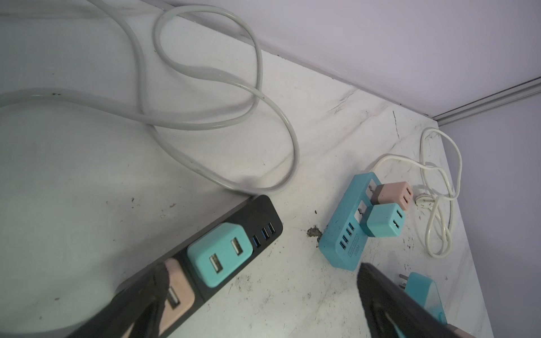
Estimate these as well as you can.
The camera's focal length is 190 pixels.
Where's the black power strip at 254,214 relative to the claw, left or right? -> Easy: left.
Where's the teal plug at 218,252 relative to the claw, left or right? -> Easy: left.
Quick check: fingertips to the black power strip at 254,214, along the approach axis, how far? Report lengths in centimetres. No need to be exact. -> That'd be 10cm.
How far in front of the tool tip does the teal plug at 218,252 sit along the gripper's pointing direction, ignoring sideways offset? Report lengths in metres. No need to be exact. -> I'd say 0.04m.
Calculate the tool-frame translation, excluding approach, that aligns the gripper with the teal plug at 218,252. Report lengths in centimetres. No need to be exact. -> Move 3cm left and 3cm down.
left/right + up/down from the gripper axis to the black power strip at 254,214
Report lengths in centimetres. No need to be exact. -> Move 1cm left and 5cm down.
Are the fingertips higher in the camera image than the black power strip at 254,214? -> No.
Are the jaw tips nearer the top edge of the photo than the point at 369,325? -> Yes.
